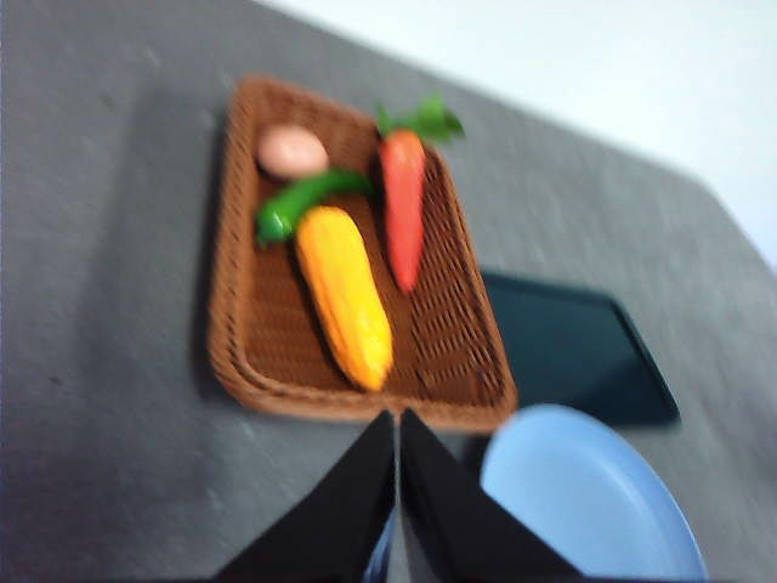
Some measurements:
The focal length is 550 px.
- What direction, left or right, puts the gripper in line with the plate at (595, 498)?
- right
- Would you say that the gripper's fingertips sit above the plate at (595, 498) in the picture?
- yes
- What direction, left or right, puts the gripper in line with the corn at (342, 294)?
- left
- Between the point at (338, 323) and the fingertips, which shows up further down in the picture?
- the fingertips
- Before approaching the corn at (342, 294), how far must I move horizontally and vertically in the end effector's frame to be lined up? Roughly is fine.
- 4 centimeters left, then 5 centimeters down
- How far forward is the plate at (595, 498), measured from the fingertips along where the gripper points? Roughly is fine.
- approx. 24 centimeters
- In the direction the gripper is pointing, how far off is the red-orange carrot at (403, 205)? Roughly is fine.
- approx. 34 centimeters
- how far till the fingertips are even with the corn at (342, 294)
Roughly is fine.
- approx. 22 centimeters
